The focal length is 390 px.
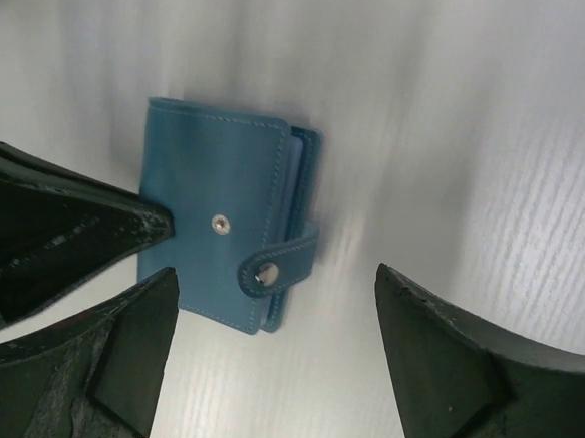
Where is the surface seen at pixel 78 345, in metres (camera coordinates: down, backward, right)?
(0.025, -0.076, -0.042)

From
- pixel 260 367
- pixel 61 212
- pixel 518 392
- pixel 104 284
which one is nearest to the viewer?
pixel 518 392

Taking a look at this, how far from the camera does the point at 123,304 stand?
0.101m

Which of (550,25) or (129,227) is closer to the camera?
(550,25)

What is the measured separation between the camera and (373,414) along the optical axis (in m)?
0.194

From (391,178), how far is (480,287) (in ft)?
0.192

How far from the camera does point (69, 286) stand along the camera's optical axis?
16.8 cm

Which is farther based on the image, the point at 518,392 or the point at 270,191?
the point at 270,191

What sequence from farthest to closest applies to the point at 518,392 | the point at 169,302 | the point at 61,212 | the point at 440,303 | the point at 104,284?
the point at 104,284, the point at 61,212, the point at 169,302, the point at 440,303, the point at 518,392

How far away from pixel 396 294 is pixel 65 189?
0.431 ft

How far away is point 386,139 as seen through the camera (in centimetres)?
16.6

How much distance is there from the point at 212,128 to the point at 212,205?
0.115 ft

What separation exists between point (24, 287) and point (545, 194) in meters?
0.208

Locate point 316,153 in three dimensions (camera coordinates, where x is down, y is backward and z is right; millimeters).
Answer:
(-29, -174, 11)

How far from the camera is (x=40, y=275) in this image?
158 millimetres

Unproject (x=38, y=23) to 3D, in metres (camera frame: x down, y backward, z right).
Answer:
(-0.111, -0.219, -0.144)

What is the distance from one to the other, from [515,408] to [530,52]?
0.434 ft

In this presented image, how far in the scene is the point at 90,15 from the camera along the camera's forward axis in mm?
206

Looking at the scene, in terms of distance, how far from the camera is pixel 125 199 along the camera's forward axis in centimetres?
17.5

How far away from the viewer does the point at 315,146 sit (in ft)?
0.568

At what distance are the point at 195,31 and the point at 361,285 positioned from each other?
0.144 m

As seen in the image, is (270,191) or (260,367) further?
(260,367)

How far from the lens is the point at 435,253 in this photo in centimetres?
16.8
